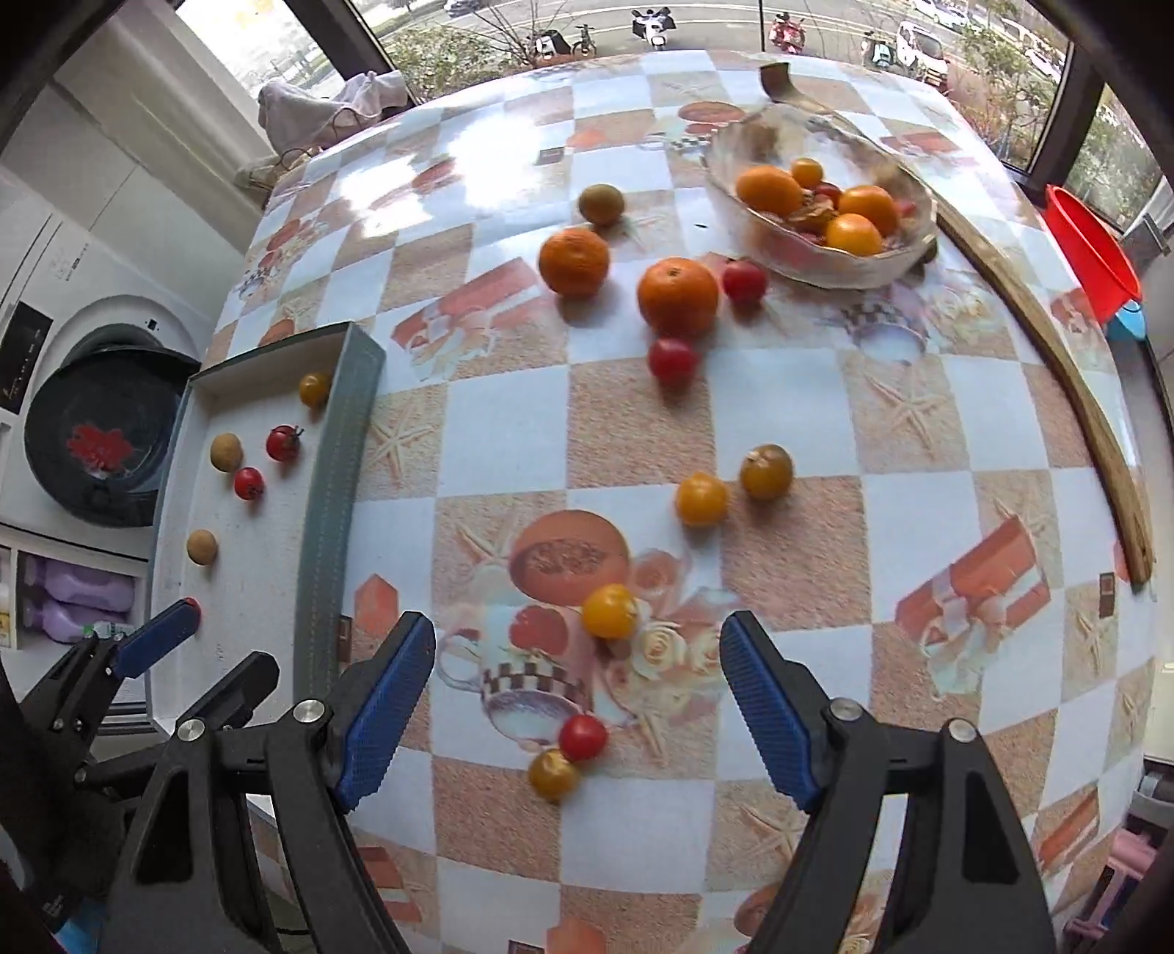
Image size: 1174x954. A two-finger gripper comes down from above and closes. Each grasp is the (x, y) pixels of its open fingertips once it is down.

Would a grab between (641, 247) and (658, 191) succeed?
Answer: No

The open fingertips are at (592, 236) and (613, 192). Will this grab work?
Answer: Yes

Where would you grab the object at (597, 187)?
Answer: [[559, 208], [653, 209]]

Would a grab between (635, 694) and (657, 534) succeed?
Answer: No

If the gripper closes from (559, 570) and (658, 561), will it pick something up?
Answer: No

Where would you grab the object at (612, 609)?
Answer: [[607, 561], [616, 664]]

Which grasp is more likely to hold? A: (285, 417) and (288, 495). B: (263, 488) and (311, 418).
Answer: A

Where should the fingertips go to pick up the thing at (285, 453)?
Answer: [[293, 423], [295, 476]]

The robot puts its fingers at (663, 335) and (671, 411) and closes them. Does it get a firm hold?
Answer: Yes

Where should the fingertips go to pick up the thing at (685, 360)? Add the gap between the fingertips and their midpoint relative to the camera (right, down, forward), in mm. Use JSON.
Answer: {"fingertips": [[613, 404], [728, 339]], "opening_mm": 63, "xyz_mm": [44, -59, 194]}

